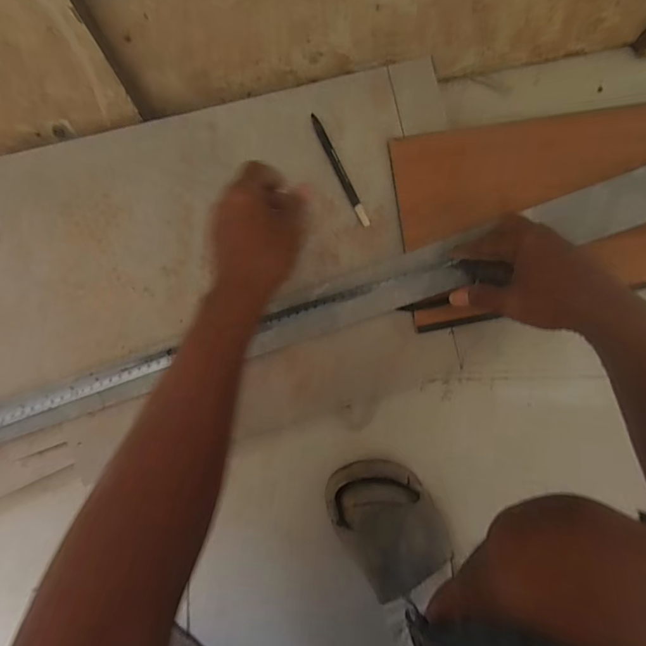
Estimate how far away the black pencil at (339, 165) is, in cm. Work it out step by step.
Edges: (311, 113), (368, 227)
Real size parallel to the image plane ~ 13.5 cm
Apparent size = sqrt((368 - 311)**2 + (227 - 113)**2) = 127 px
Focal length ~ 410 px
Distance from the camera = focal length * real size / apparent size = 410 * 13.5 / 127 = 43.6 cm
